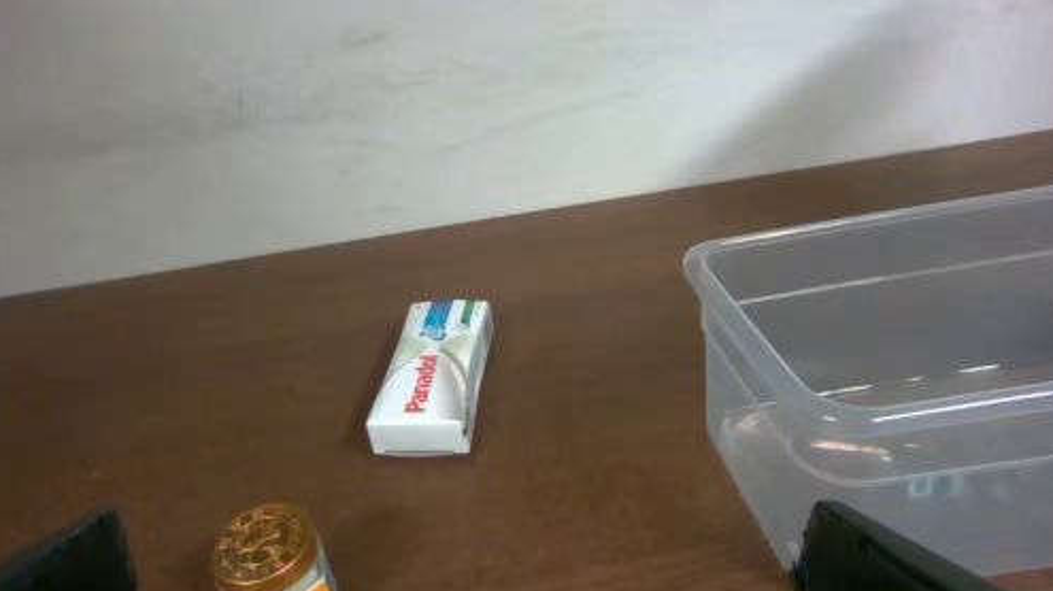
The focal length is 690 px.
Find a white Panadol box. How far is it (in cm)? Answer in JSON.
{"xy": [420, 424], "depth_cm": 35.0}
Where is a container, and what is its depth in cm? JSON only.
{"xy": [930, 373], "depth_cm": 35.1}
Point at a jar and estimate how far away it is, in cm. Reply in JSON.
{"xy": [273, 575], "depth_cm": 24.8}
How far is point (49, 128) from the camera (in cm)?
55.9
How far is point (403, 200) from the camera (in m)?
0.61
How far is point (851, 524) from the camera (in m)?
0.08
